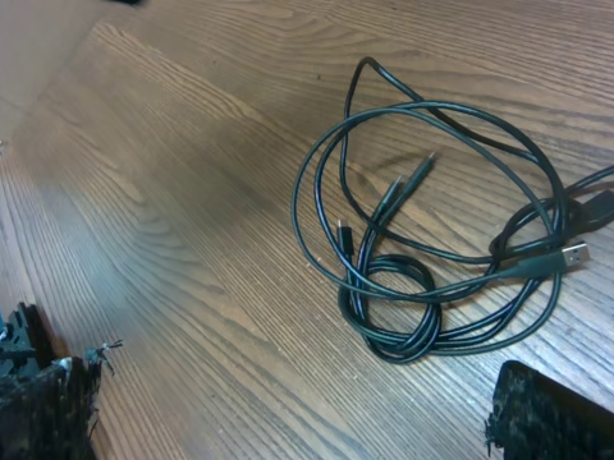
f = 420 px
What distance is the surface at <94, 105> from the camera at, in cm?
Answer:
64 cm
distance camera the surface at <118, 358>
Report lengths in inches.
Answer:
17 in
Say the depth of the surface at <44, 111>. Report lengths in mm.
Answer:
730 mm
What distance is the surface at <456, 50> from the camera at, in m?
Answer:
0.36 m
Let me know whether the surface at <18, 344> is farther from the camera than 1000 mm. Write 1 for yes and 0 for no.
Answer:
0
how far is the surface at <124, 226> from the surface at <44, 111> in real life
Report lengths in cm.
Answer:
40 cm
